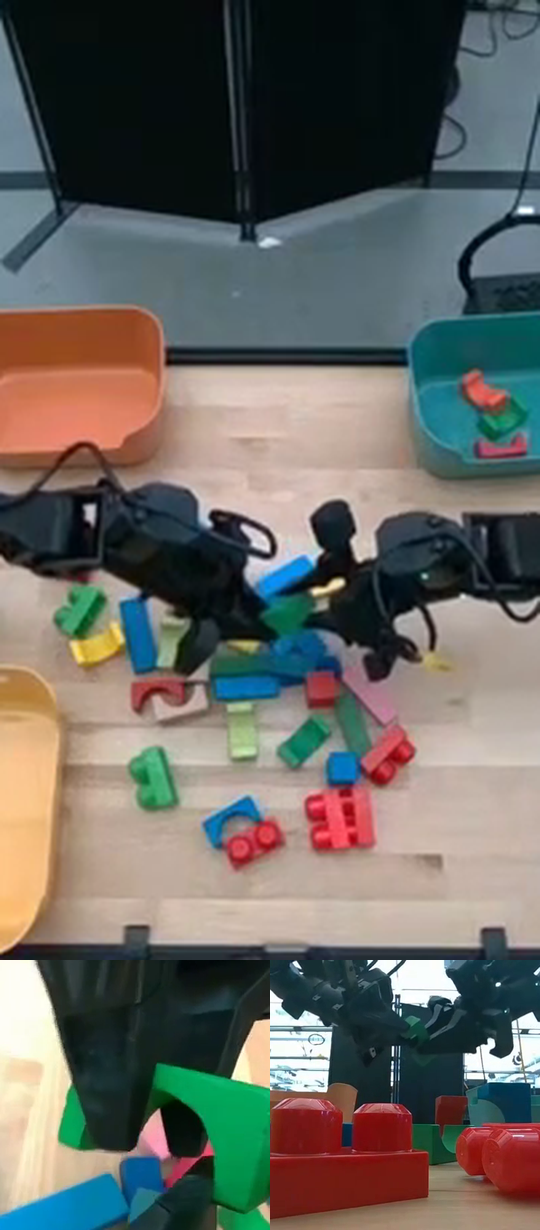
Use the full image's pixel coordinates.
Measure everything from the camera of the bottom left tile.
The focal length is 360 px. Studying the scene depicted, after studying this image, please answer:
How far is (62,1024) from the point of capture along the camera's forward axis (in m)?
0.101

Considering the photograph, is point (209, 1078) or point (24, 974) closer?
point (209, 1078)

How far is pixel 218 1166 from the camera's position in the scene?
83mm

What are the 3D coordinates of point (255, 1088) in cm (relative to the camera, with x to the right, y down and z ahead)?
(2.7, -0.2, 7.9)

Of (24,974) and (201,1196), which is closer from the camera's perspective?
(201,1196)

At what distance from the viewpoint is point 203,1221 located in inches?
2.64

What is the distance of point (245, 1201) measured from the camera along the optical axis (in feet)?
0.260

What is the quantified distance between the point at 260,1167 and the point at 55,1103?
0.209 m

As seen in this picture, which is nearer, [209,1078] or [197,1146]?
[209,1078]

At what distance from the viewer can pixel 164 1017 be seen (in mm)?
92

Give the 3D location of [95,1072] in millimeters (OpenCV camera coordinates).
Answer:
(-9, -5, 96)

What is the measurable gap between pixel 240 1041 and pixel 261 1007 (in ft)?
0.053

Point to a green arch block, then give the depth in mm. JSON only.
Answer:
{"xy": [236, 1128], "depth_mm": 81}

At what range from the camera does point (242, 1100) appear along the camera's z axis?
0.264ft

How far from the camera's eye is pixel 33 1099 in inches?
10.55

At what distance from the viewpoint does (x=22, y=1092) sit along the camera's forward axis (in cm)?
26.9
